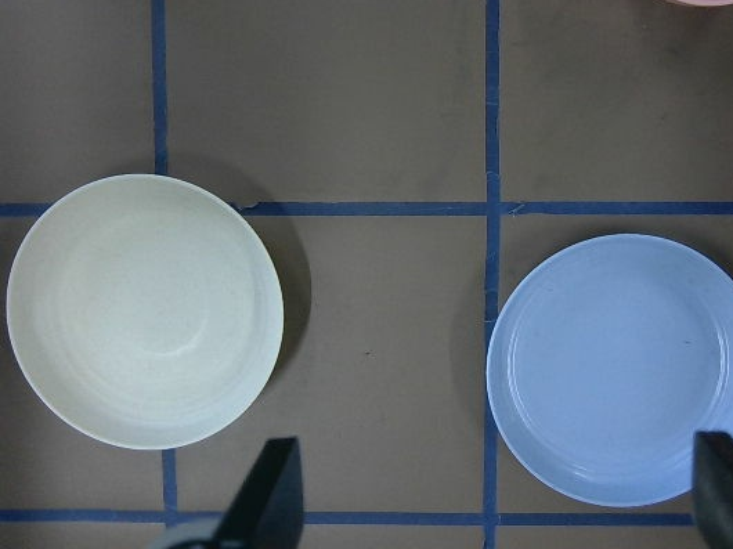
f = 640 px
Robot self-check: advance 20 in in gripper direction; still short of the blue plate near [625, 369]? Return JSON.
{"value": false}
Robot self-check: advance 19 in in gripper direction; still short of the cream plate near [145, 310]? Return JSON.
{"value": false}
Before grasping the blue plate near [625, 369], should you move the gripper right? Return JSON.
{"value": true}
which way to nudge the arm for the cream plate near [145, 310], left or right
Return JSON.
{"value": "left"}
